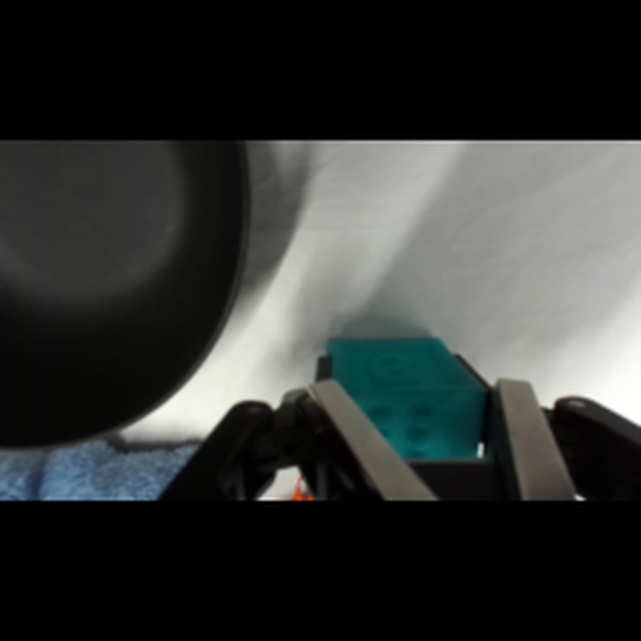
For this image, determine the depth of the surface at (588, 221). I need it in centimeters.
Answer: 15.0 centimeters.
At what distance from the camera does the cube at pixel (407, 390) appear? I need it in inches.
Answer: 4.7 inches.
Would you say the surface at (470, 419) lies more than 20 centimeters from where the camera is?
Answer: Nope.
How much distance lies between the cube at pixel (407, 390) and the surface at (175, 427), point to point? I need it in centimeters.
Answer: 12.5 centimeters.
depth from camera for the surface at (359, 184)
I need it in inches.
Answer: 5.8 inches.
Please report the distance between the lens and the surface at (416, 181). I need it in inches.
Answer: 5.7 inches.
